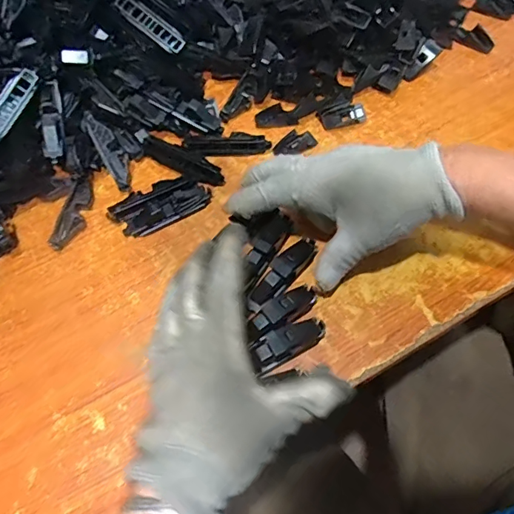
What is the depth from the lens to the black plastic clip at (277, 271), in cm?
37.7
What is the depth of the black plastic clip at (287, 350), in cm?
35.2
